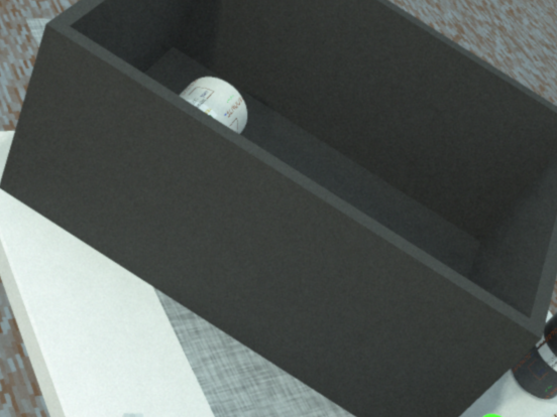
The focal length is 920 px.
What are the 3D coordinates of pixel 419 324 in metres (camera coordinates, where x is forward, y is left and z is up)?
(0.655, -0.100, -0.083)

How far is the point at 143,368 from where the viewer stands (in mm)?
684

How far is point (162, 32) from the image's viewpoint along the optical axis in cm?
88.6

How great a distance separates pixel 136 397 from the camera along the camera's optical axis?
66.5 centimetres

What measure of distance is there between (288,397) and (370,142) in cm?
31.5

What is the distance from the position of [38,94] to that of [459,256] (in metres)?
0.453

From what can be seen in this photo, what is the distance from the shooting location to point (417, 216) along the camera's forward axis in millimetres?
935

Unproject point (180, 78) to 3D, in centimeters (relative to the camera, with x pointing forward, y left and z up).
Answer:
(92.8, 9.9, 13.2)

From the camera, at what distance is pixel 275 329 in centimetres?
71.3

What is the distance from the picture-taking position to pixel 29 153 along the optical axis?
0.707m

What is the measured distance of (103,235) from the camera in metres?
0.727

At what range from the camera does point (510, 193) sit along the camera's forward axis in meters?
0.905

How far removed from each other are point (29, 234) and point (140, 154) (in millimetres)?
128

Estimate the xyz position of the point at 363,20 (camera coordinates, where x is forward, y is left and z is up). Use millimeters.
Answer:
(862, -80, 175)

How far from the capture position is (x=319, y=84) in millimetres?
918
